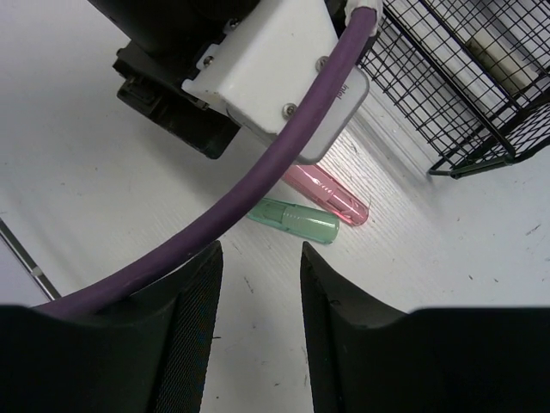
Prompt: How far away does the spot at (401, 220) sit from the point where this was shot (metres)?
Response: 0.297 m

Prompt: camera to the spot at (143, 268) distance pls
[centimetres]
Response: 8.5 cm

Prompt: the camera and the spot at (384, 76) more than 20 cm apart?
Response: yes

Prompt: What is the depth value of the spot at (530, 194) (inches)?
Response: 11.5 in

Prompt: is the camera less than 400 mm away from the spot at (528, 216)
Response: yes

